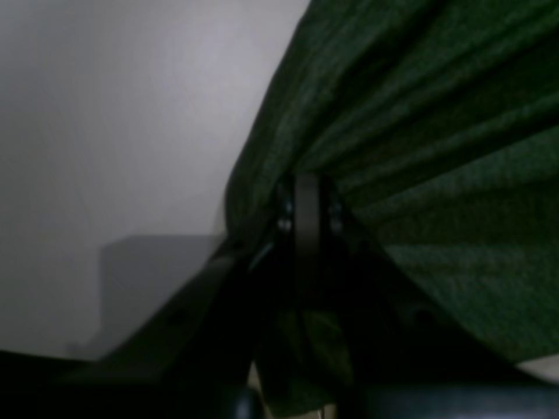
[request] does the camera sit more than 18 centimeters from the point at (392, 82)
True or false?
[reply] False.
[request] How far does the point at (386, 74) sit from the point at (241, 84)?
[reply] 5.6 centimeters.
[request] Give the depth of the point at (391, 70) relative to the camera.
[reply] 12.0 centimeters.
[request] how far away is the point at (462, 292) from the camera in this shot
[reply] 12.4 centimeters.
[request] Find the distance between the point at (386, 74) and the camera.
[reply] 12.1 centimeters.
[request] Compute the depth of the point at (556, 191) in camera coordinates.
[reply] 12.1 centimeters.
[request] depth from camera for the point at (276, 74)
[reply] 12.0 centimeters.
